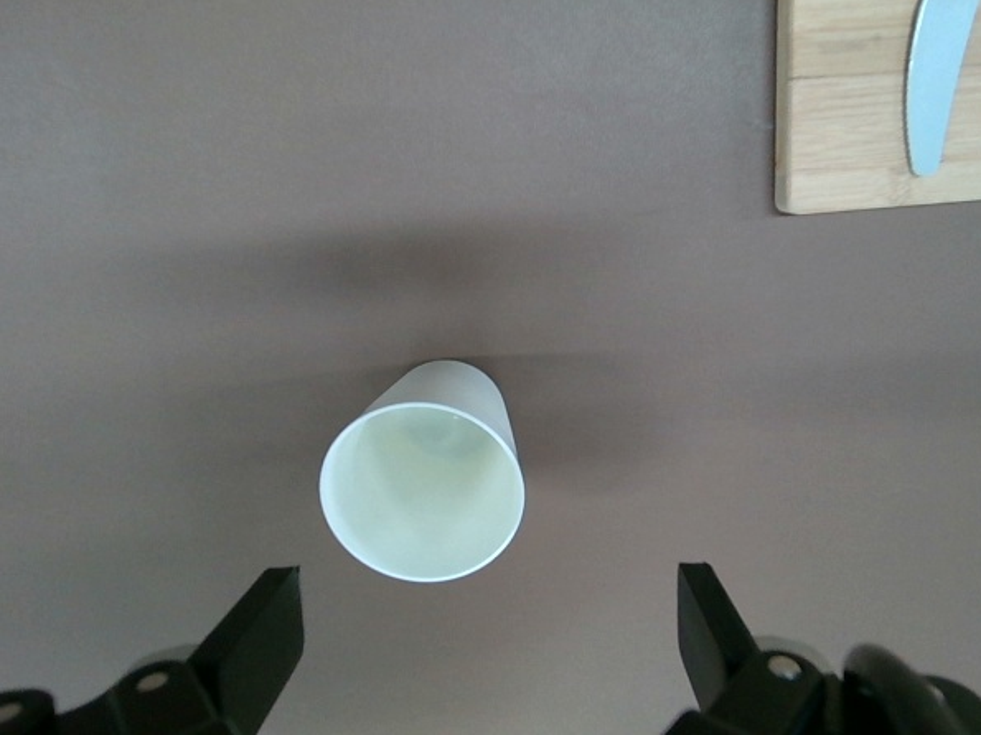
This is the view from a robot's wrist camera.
Query: Please say distance from gripper finger tip until the cup seen at (445, 511). Report lengths in m.
Result: 0.117 metres
